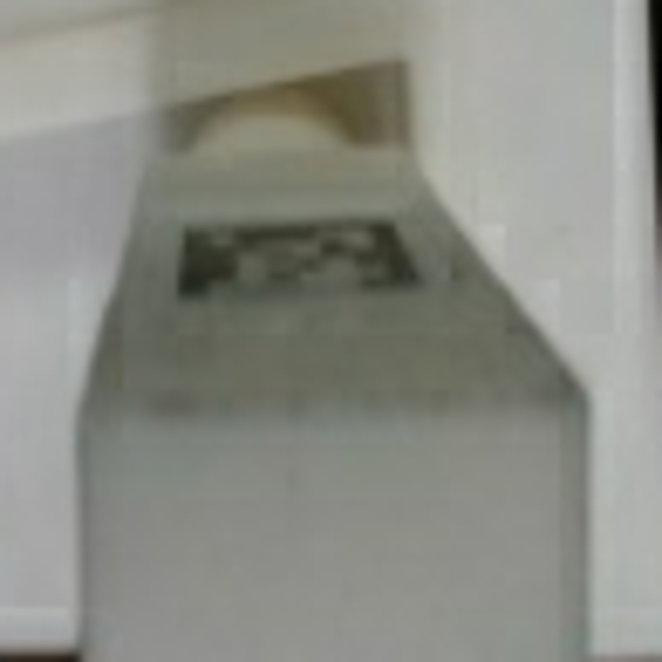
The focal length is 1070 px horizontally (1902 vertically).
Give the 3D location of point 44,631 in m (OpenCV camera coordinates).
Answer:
(-0.043, 0.025, 0.162)

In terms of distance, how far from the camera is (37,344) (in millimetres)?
157

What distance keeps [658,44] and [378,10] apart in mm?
48

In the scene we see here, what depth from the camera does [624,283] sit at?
5.05 inches

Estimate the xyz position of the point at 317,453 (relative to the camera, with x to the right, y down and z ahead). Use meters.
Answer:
(-0.001, 0.004, 0.065)

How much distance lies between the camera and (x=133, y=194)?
154mm

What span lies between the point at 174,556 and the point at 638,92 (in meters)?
0.079

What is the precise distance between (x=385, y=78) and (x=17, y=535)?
71 millimetres

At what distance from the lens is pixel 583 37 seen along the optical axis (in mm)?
125

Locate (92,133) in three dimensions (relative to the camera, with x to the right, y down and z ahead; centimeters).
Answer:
(-3.4, -1.6, 15.3)

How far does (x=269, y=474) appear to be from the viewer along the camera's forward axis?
65mm

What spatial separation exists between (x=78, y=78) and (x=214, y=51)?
0.017m

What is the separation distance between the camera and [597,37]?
0.125 meters

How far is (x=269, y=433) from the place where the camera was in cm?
6.5

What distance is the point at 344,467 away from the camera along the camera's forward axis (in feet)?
0.215

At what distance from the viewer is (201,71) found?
12.7 cm
